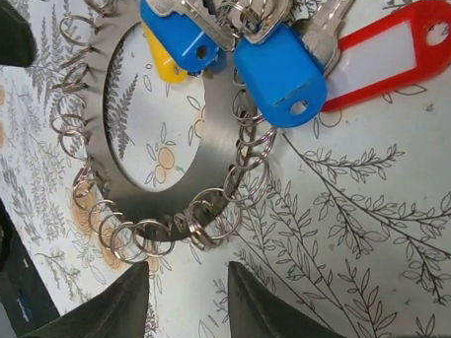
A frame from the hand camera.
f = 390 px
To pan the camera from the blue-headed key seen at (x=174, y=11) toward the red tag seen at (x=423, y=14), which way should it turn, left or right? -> right
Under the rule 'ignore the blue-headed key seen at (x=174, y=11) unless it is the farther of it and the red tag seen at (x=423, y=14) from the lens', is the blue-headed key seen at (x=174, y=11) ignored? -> no
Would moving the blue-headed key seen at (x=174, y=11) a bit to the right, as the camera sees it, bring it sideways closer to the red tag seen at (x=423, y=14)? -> yes
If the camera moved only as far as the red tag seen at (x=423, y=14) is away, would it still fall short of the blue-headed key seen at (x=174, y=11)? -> yes
